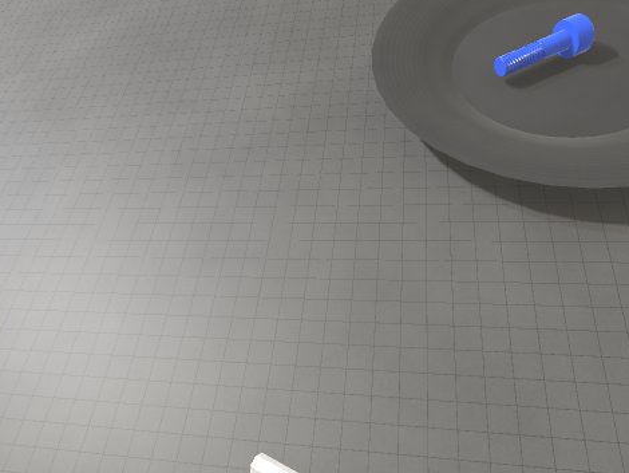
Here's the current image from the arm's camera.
In this photo, of the spot at (x=344, y=54) and the bolt seen at (x=562, y=43), the more distant one is the spot at (x=344, y=54).
Seen from the camera, the spot at (x=264, y=279) lies at a depth of 19 cm.
The estimated depth of the spot at (x=466, y=387) from the camera is 15 cm.
The plate seen at (x=558, y=102) lies at roughly 21 cm from the camera.
Measured from the camera, the farther of the spot at (x=52, y=205) and the spot at (x=229, y=465) is the spot at (x=52, y=205).
Of the two, the spot at (x=505, y=83) and the spot at (x=16, y=379), the one nearest the camera is the spot at (x=16, y=379).
A straight line from the bolt seen at (x=562, y=43) to the spot at (x=229, y=465) would be 20 cm long.
